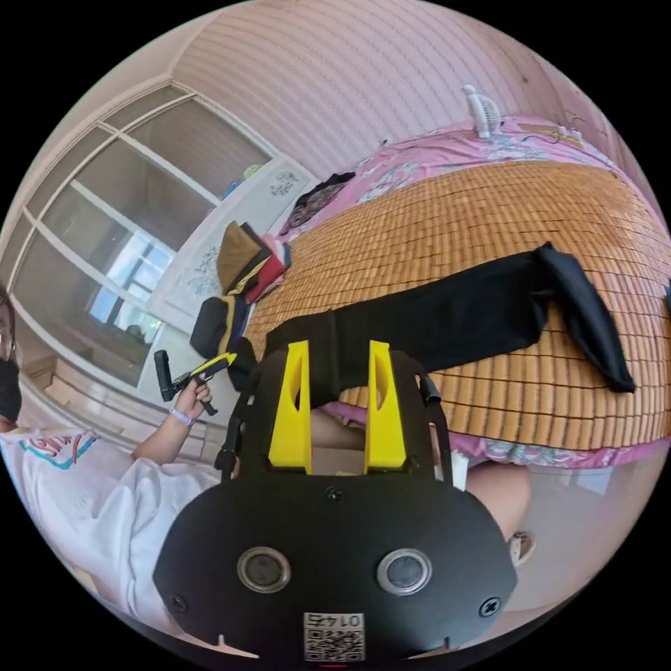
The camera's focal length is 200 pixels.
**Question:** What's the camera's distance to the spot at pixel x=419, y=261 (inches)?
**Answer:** Around 17.4 in.

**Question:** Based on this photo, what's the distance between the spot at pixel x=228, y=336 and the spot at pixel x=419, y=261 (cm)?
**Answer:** Around 87.0 cm.

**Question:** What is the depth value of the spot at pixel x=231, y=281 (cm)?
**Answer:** Around 89.3 cm.

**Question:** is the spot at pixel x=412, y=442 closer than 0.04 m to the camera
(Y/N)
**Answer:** N.

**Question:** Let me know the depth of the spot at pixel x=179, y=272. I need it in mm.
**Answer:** Around 1024 mm.

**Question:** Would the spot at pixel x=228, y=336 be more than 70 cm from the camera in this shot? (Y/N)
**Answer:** Y.

